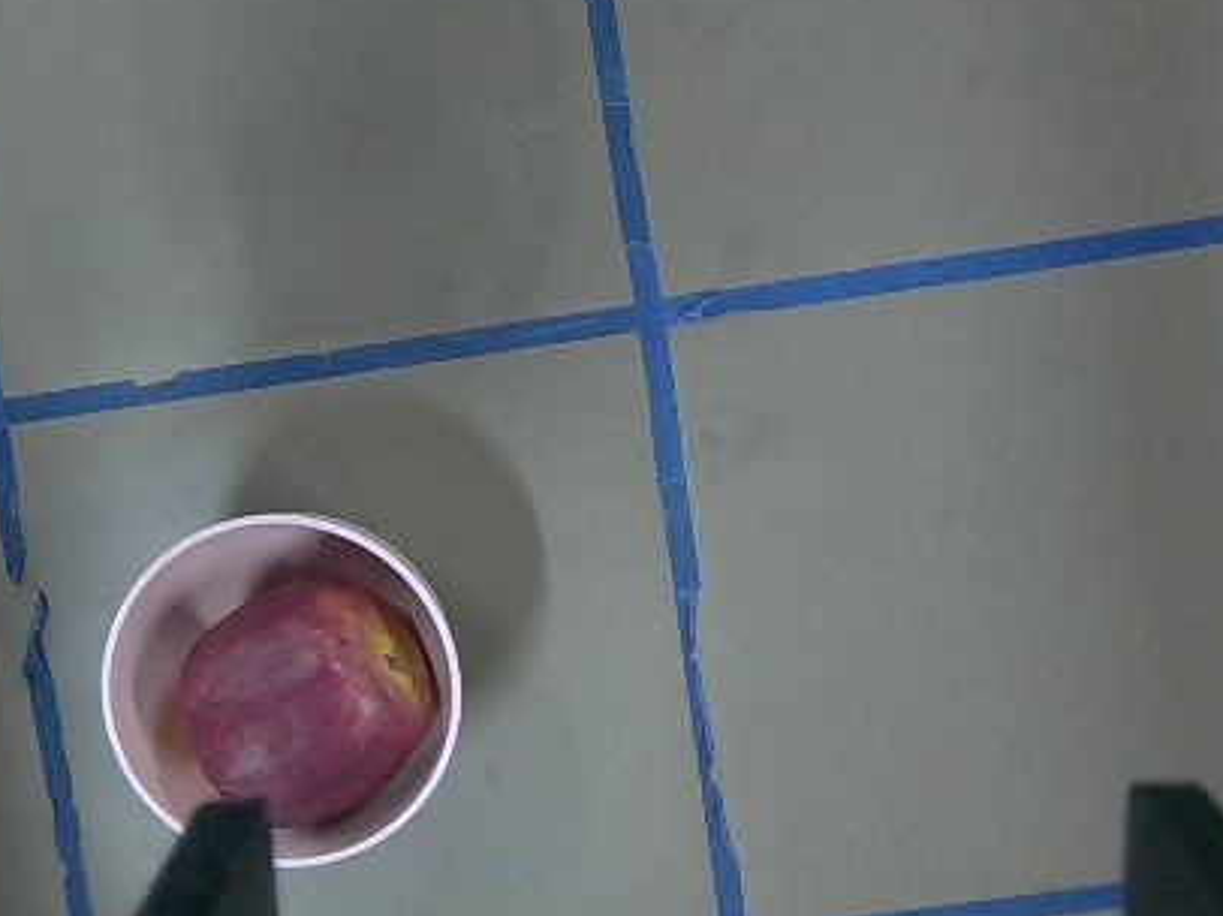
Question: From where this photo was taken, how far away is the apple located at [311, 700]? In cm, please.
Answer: 46.5 centimeters, roughly.

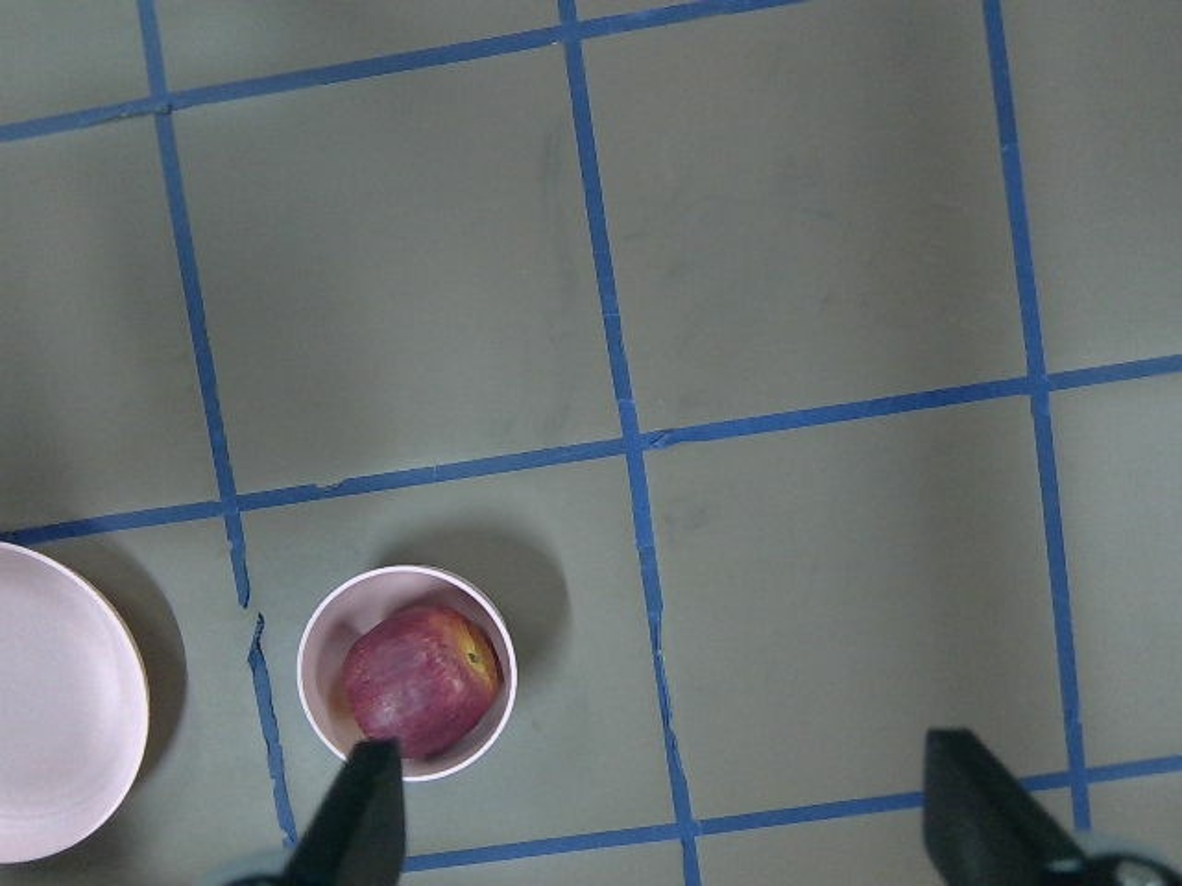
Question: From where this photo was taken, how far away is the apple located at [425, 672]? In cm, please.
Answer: 46.6 centimeters, roughly.

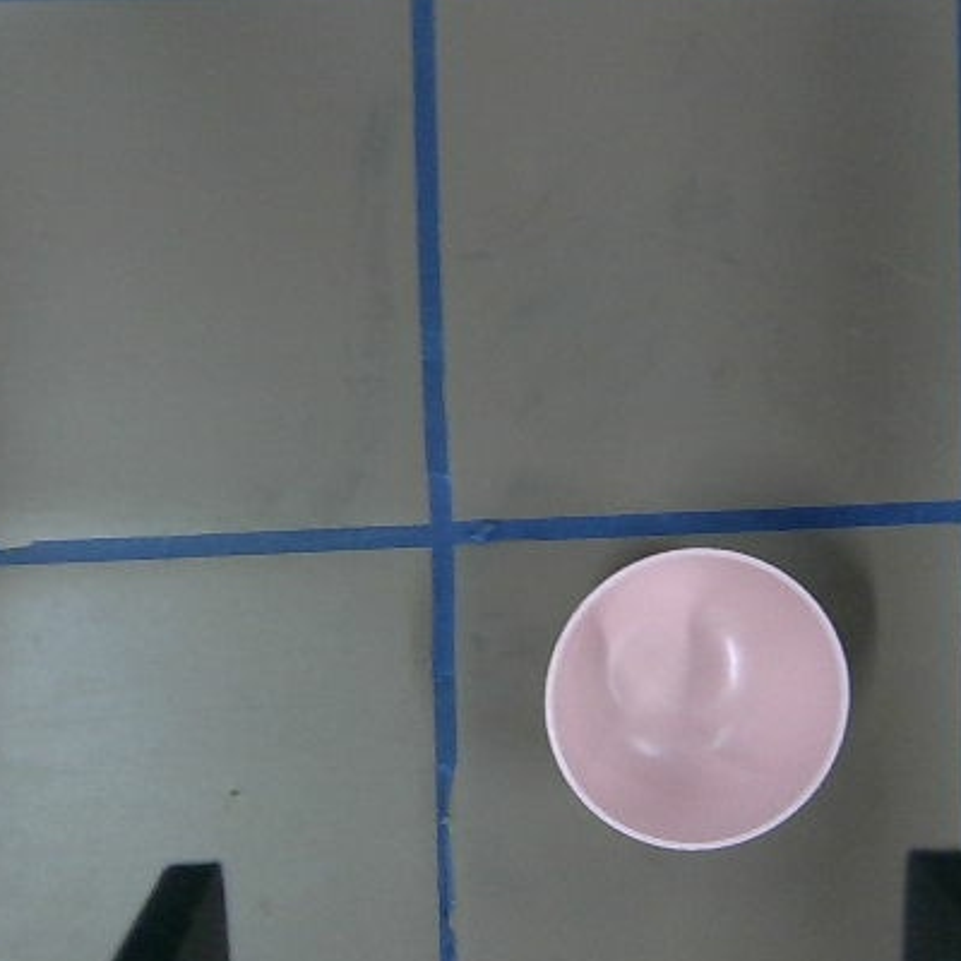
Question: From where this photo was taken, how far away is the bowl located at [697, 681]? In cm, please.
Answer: 49.2 centimeters, roughly.

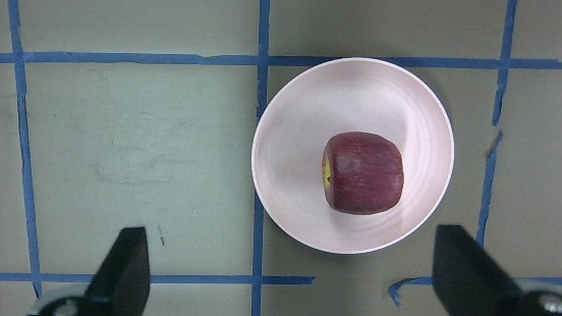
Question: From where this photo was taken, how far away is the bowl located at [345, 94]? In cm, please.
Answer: 47.2 centimeters, roughly.

